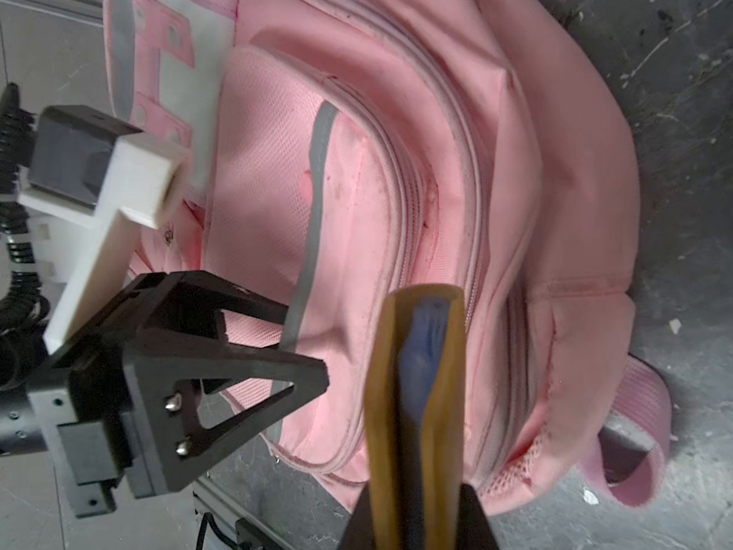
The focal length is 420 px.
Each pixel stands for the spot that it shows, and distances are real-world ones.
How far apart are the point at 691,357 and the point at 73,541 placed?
0.837m

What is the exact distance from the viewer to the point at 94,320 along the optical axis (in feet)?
0.648

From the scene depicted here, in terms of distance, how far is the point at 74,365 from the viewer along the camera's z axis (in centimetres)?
17.5

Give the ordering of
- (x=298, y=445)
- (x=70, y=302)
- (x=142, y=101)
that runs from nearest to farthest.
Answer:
1. (x=70, y=302)
2. (x=298, y=445)
3. (x=142, y=101)

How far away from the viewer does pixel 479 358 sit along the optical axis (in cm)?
15.8

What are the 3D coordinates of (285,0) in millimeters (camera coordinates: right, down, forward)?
(-39, -128, 212)

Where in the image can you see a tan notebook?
[416,407]

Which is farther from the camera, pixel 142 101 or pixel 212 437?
pixel 142 101

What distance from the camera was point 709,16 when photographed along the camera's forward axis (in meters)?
0.145

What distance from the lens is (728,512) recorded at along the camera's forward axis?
157 millimetres

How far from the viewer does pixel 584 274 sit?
0.529 feet

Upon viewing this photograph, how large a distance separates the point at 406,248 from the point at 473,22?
9.4 centimetres

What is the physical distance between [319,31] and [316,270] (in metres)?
0.107

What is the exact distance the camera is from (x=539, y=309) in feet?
0.526

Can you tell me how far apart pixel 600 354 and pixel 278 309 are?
0.531ft

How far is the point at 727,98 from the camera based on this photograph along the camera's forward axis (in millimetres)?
143

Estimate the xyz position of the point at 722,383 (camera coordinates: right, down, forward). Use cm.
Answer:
(14.7, 4.2, 15.4)

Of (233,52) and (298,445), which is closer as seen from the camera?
(233,52)
